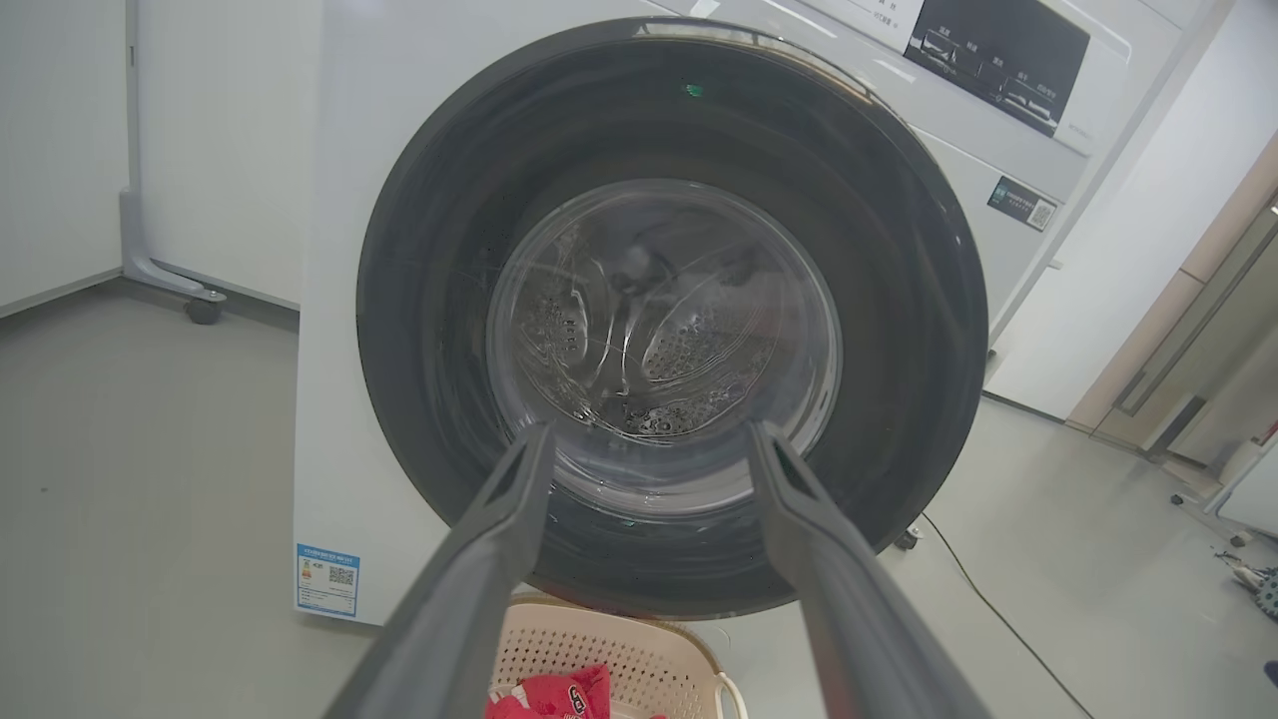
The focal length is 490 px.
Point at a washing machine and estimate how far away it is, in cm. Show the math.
Location: (685, 213)
Opposite edges: (303, 314), (983, 364)
Span in the image = sqrt((983 - 303)^2 + (364 - 314)^2) = 682 px
True span: about 51.1 cm
Depth = focal length * true span / span in the image = 490 * 51.1 / 682 = 36.7 cm
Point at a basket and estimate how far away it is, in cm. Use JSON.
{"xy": [561, 637], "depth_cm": 53.2}
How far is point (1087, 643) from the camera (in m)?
1.05
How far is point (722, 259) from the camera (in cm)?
40.2
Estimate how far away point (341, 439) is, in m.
0.43
